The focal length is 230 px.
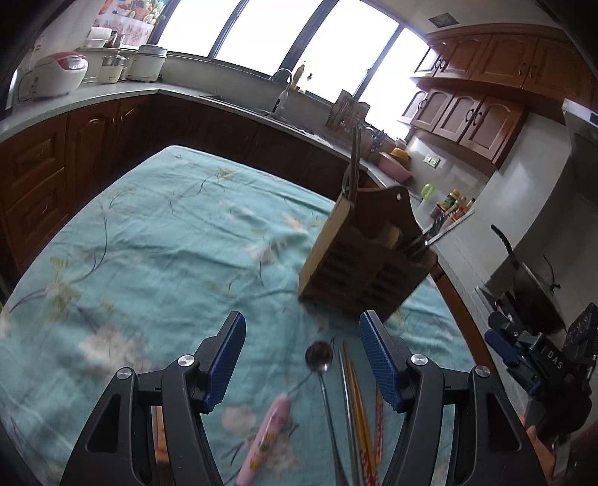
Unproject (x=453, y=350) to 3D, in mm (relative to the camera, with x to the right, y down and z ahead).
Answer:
(309, 201, 375)

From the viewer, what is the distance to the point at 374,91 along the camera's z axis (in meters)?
1.470

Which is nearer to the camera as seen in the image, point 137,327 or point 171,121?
point 137,327

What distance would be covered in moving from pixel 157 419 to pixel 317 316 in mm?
248

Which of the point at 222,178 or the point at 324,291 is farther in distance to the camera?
the point at 222,178

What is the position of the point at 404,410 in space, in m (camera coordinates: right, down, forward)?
(0.035, 0.055, 0.062)

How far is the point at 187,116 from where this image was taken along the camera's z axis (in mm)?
1000

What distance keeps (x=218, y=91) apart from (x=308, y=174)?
1.052m

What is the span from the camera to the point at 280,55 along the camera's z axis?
133.0 centimetres

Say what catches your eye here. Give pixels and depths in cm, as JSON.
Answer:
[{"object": "slatted wooden utensil holder", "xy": [364, 257], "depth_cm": 30.0}, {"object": "teal flowered tablecloth", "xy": [157, 238], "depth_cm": 28.7}]

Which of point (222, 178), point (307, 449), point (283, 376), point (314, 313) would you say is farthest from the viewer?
point (222, 178)

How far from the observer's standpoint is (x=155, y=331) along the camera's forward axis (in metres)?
0.197

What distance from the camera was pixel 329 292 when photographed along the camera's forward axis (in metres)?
0.335

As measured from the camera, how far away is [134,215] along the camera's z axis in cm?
29.4

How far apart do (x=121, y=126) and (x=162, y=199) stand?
771mm

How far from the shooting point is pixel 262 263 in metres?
0.357

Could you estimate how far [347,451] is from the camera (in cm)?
18.3

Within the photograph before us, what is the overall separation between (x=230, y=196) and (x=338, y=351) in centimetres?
35.9
